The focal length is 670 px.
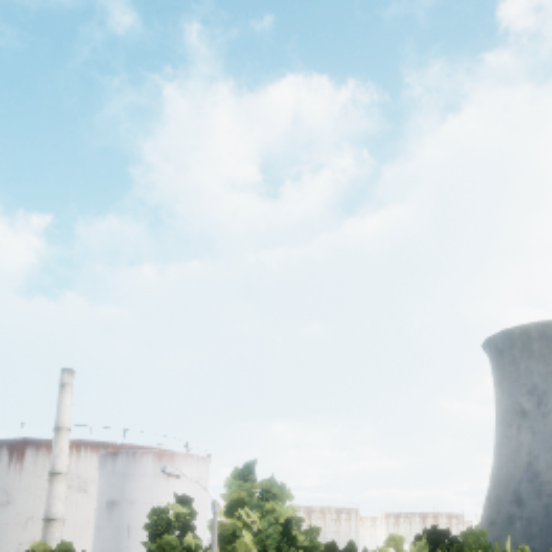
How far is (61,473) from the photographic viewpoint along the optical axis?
6726cm

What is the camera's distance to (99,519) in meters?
71.7

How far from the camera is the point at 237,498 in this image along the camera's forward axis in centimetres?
3031

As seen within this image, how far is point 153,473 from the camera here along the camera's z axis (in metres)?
71.4

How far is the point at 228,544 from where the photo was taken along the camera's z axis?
3058 centimetres

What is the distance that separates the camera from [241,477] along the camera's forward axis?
3170 centimetres

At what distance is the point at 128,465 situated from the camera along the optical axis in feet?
236
